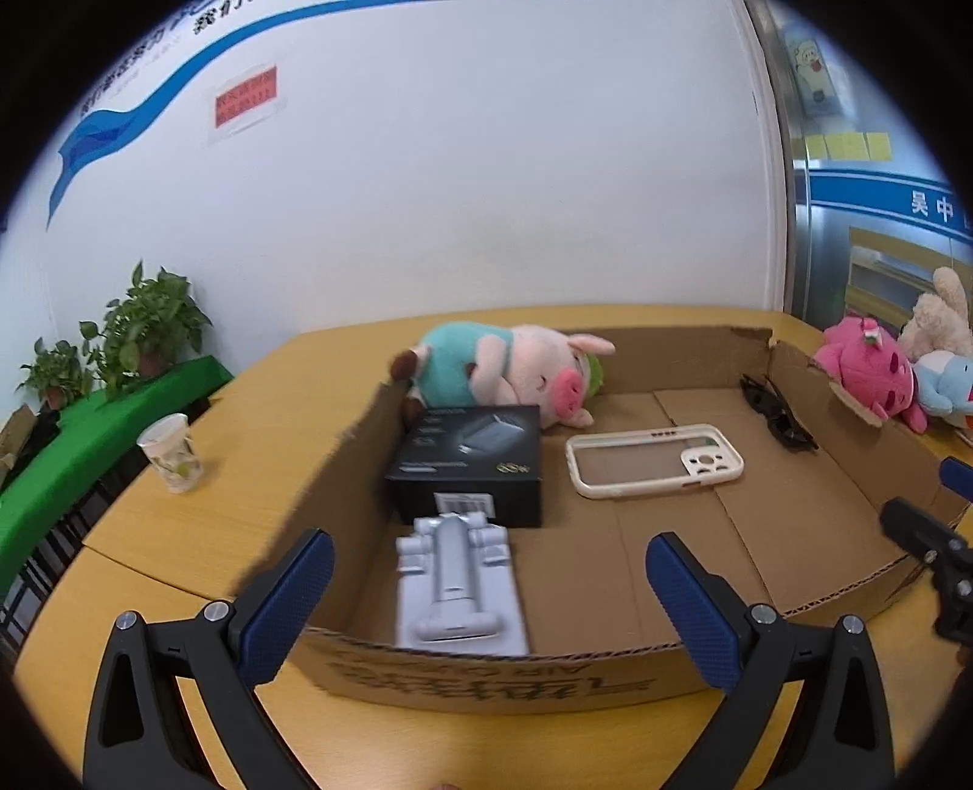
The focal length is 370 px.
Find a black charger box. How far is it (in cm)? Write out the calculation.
Pixel: (461, 459)
Edges: (391, 467), (539, 466)
Size in the image = √((539 - 391)² + (467 - 466)²) = 148 px
Real size ≈ 10.2 cm
Distance from the camera = focal length · real size / size in the image = 370 · 10.2 / 148 = 25.5 cm
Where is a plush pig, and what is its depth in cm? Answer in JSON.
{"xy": [464, 363], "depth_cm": 31.8}
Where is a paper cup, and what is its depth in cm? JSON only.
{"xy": [167, 445], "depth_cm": 28.6}
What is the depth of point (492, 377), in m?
0.31
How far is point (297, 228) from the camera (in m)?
0.76
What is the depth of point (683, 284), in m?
0.81
